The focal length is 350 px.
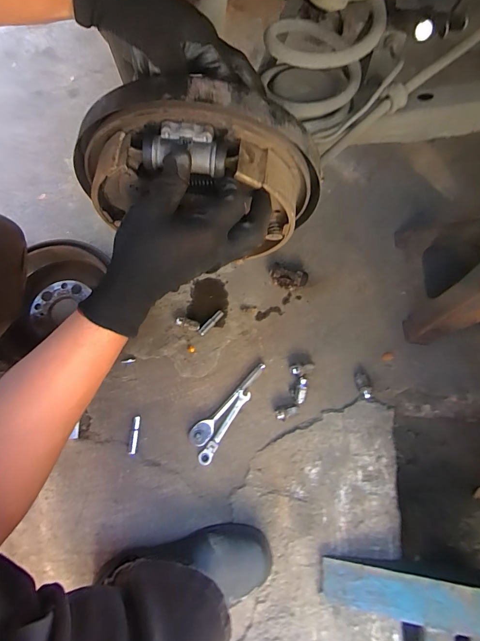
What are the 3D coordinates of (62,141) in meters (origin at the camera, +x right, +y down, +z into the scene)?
(-0.449, -0.452, 0.833)

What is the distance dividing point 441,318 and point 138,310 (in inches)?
24.37

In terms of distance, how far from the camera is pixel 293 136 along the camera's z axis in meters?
0.31

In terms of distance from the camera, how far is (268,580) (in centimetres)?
63.0

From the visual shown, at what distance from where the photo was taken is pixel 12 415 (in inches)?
11.04

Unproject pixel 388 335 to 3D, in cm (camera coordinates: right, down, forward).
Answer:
(30.7, 2.8, 76.7)

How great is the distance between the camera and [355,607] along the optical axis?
1.996 ft

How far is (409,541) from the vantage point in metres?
0.74

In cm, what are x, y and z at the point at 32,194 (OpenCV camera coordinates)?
(-49.7, -30.1, 79.2)

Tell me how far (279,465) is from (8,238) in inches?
24.11

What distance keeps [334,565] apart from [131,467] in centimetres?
38.0

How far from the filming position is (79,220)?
790 millimetres

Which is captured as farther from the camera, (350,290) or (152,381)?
(350,290)

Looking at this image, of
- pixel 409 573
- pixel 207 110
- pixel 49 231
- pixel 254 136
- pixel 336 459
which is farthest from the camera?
pixel 49 231

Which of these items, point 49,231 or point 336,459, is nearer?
point 336,459

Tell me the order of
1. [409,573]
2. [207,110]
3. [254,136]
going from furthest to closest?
[409,573]
[254,136]
[207,110]

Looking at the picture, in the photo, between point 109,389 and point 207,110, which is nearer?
point 207,110

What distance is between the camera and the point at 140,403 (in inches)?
27.04

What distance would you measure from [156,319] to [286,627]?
572 millimetres

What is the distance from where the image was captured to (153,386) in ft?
2.29

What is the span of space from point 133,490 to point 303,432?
1.080 feet

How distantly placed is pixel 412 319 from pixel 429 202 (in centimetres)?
33.4

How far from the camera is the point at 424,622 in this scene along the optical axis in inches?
22.86
